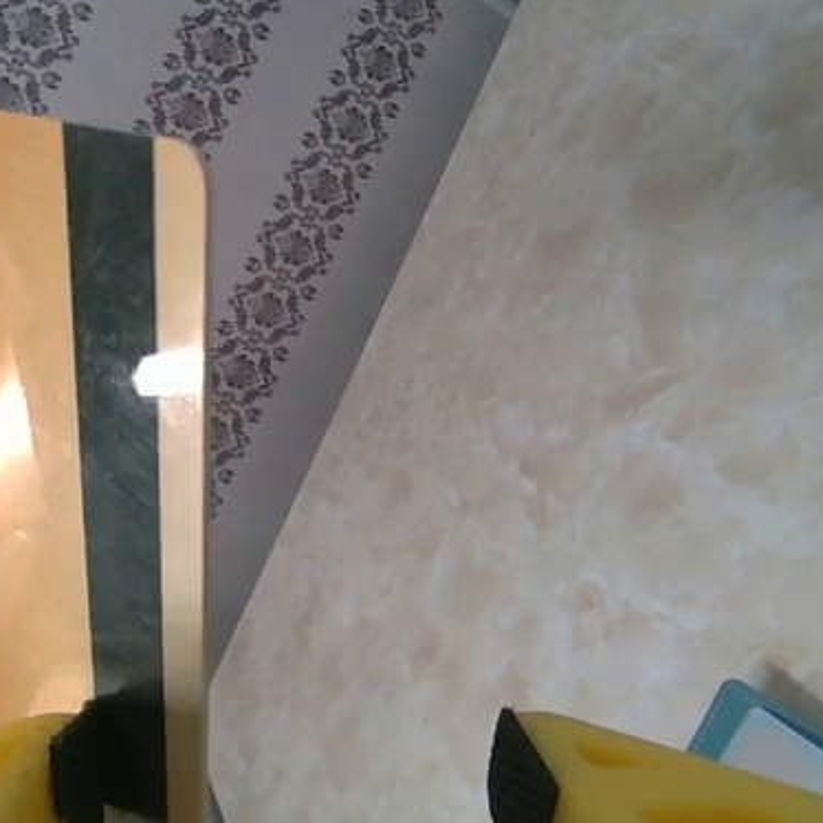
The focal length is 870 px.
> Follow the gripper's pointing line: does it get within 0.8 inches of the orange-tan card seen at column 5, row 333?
no
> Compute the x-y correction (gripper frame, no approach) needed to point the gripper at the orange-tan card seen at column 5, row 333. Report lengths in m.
0.030 meters left / 0.042 meters up
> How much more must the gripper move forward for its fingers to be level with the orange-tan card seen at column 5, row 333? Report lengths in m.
0.017 meters
